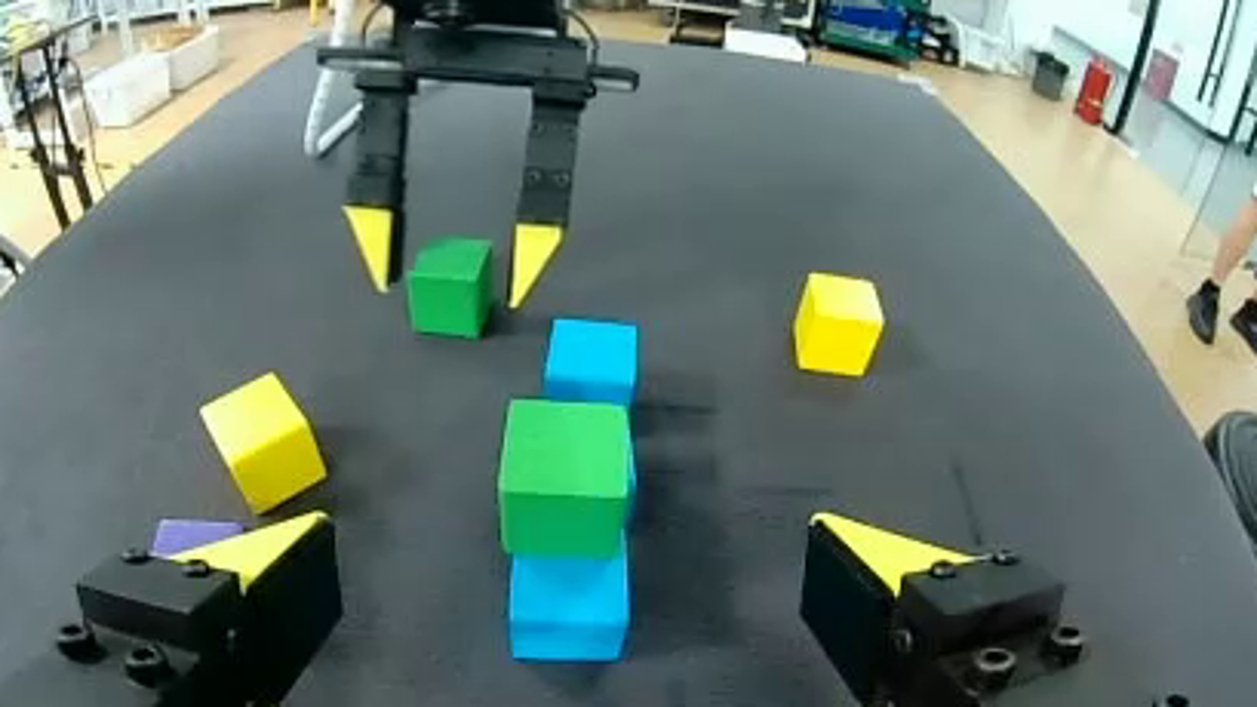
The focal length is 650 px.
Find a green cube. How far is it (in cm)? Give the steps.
Location: (563, 456)
Edge pixels: (499, 479), (628, 479)
Size in pixels = 628 - 499 = 129 px
Actual size: about 3.0 cm
Depth = focal length * actual size / size in pixels = 650 * 3.0 / 129 = 15.1 cm
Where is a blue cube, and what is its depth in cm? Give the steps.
Location: (591, 351)
Edge pixels: (549, 358), (638, 364)
Size in pixels = sqrt((638 - 549)^2 + (364 - 358)^2) = 89 px
Actual size: about 3.0 cm
Depth = focal length * actual size / size in pixels = 650 * 3.0 / 89 = 21.9 cm
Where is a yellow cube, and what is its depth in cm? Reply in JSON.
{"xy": [256, 425], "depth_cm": 18.4}
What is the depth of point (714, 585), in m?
0.18
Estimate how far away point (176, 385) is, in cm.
23.1
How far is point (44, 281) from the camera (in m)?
0.28
